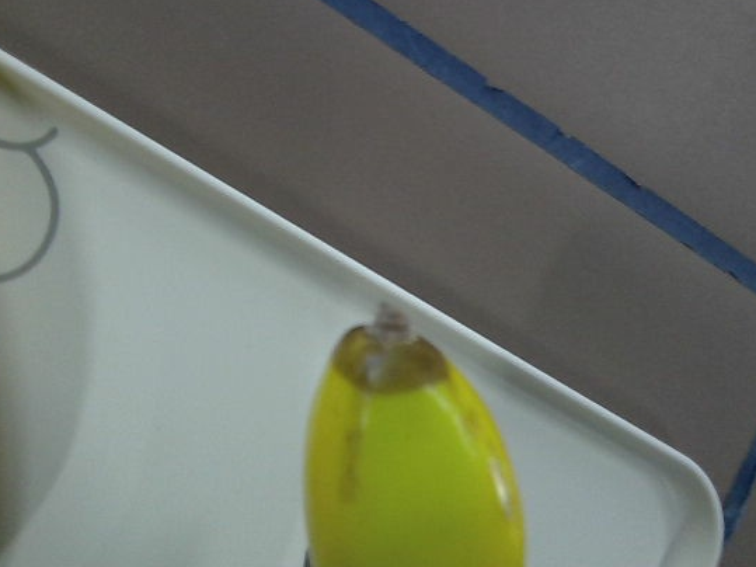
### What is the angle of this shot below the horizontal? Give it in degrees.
approx. 74 deg

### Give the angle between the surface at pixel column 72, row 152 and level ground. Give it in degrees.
approx. 1 deg

